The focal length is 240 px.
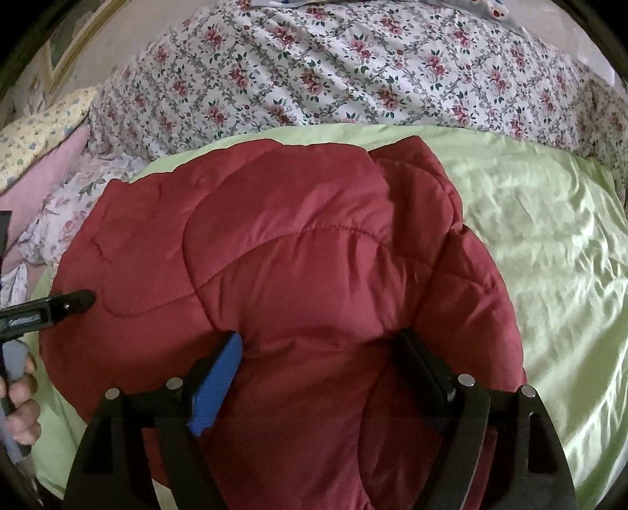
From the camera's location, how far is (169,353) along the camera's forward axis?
0.10 metres

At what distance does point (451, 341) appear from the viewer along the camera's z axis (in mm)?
94

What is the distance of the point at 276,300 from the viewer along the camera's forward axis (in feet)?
0.37

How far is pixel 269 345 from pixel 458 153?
15.41 inches

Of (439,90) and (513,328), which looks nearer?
(513,328)

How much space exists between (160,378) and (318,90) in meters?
0.48

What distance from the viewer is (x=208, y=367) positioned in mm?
79

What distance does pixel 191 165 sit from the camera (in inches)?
8.47

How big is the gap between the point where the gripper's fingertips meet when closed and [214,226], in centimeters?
9.4

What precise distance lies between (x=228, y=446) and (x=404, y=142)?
25.8 centimetres

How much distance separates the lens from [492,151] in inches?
12.12

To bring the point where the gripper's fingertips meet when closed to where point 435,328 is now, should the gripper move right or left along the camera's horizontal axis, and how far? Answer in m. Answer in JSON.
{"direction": "right", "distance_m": 0.054}

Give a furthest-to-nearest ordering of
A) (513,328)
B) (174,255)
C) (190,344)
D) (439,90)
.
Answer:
(439,90) > (174,255) > (190,344) > (513,328)

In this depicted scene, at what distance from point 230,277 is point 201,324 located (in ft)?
0.10

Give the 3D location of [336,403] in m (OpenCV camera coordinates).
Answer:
(0.007, 0.054, 0.087)

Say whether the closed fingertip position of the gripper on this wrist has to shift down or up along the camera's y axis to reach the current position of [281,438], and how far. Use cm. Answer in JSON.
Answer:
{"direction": "down", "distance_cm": 2.9}

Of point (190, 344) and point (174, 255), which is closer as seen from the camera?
point (190, 344)

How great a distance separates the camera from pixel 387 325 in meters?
0.11

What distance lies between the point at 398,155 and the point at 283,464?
22.4 cm

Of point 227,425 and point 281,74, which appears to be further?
point 281,74

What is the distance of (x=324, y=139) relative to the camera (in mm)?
394

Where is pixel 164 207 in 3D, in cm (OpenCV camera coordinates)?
(-14.1, -5.6, 18.4)

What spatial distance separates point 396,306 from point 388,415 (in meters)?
0.05

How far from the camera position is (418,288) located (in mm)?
115

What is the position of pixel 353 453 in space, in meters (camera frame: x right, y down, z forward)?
(0.013, 0.070, 0.072)

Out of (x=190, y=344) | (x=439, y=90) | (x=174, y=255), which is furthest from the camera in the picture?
(x=439, y=90)

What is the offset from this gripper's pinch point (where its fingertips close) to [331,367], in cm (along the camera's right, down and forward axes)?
(0.5, 0.6, -3.1)
